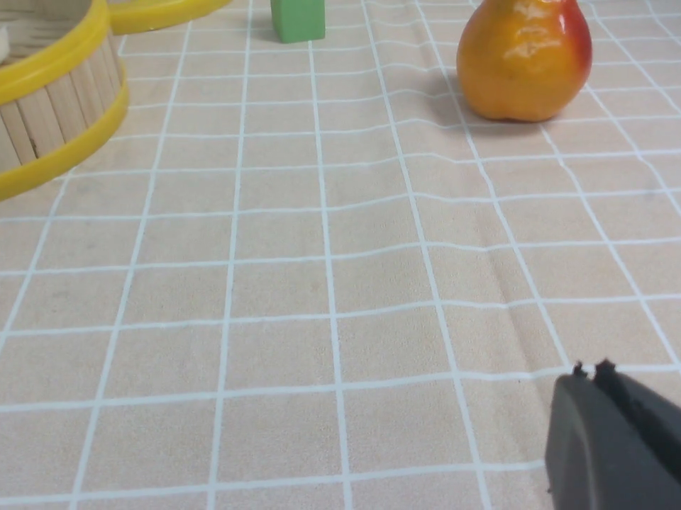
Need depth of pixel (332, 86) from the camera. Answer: 0.452 m
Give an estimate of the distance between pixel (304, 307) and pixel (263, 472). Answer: 0.084 m
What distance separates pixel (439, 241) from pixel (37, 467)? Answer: 0.205 m
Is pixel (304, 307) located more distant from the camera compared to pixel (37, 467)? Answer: Yes
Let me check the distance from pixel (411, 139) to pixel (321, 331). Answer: 0.166 m
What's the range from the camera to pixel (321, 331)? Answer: 0.284 m
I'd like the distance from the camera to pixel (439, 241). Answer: 0.328 m
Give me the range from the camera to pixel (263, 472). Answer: 0.234 m
